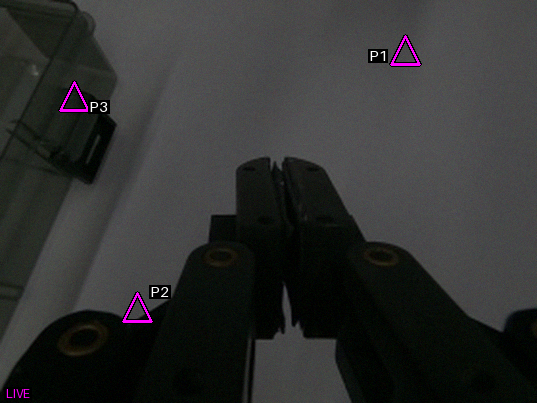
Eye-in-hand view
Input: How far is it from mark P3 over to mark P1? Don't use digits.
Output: one hundred thirty-two millimetres
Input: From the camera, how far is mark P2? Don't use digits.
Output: one hundred forty-eight millimetres
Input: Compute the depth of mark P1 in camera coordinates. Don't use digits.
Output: one hundred seventy-six millimetres
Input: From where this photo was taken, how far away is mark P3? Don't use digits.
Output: one hundred thirty-eight millimetres
